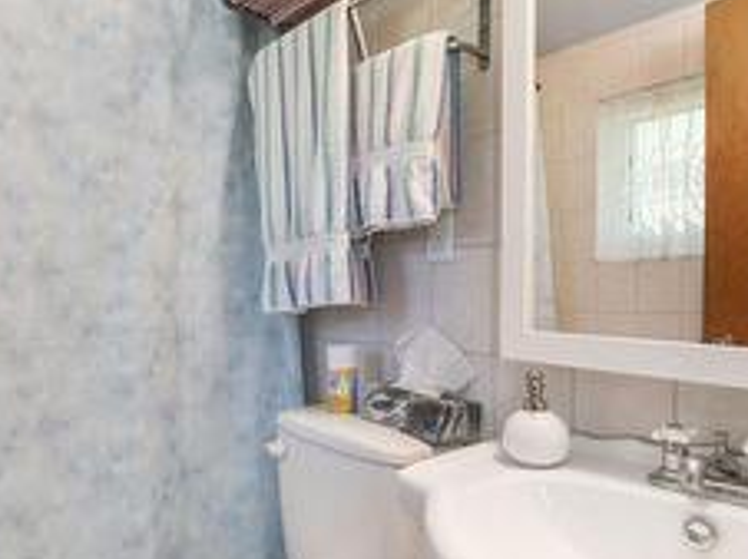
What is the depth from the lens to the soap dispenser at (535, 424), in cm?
81.2
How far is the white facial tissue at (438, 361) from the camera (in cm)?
112.5
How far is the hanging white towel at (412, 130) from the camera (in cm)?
103.1
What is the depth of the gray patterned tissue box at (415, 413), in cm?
105.9
